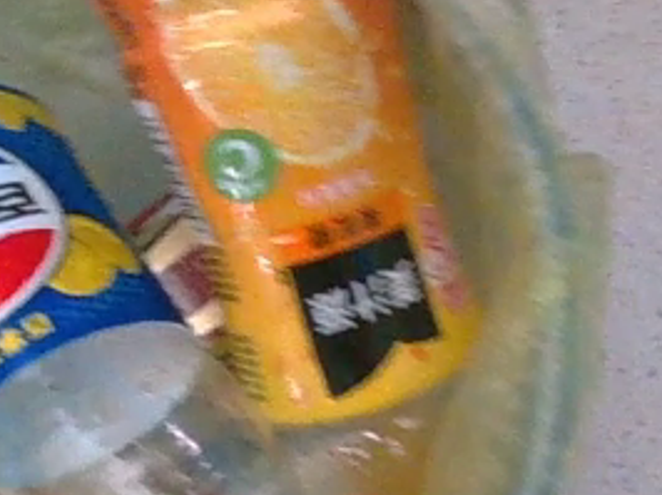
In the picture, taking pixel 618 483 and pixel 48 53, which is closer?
pixel 48 53

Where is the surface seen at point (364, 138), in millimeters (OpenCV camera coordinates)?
(8, -23, 208)

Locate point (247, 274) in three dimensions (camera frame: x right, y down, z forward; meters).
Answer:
(-0.017, 0.006, 0.217)

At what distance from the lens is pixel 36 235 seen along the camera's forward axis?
0.22 metres

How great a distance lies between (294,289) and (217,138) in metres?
0.04

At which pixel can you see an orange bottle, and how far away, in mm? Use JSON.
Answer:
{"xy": [287, 105], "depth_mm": 203}

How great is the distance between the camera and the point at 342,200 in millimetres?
209

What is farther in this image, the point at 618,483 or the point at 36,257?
the point at 618,483

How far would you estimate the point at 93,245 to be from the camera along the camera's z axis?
0.742ft

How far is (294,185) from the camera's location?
207 millimetres

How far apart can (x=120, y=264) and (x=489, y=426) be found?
0.302ft

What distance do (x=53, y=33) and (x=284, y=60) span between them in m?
0.12

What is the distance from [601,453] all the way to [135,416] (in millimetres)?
296

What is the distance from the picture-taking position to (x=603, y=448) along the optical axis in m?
0.44

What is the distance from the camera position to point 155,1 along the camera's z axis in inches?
7.83

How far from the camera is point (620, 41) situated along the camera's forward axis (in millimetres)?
552

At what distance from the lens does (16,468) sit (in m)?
0.20

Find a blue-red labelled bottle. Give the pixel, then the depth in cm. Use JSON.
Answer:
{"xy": [11, 269], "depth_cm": 21.6}

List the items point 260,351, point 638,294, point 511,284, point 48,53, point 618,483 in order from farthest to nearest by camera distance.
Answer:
point 638,294, point 618,483, point 48,53, point 260,351, point 511,284
